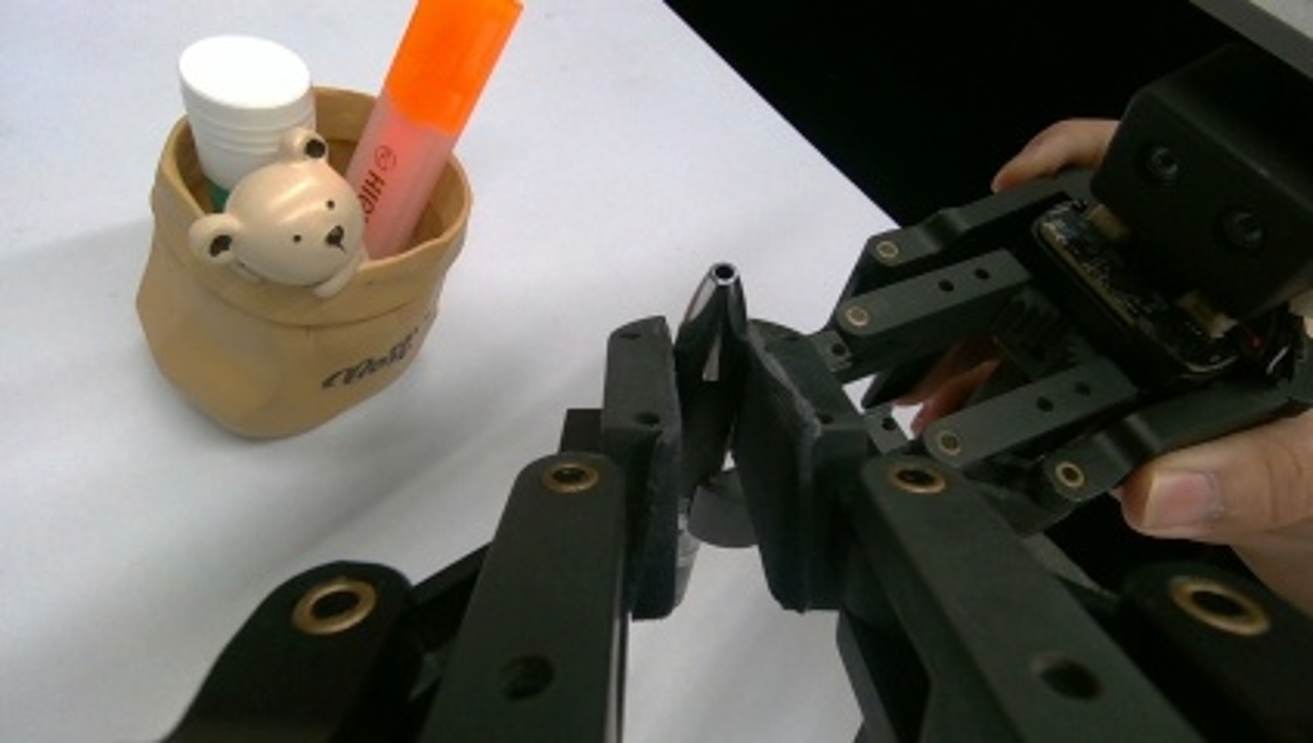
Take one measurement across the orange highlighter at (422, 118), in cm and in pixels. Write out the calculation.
True size ≈ 2.3 cm
Edge pixels: (379, 97), (457, 135)
Size in pixels = √((457 − 379)² + (135 − 97)²) = 87 px
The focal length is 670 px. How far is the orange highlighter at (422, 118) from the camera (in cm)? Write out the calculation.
Distance from the camera = focal length × true size / size in pixels = 670 × 2.3 / 87 = 17.7 cm
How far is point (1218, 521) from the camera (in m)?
0.135
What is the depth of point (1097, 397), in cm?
13.4
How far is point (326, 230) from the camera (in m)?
0.144
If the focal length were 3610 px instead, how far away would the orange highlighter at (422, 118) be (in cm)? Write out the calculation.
Distance from the camera = focal length × true size / size in pixels = 3610 × 2.3 / 87 = 95.4 cm
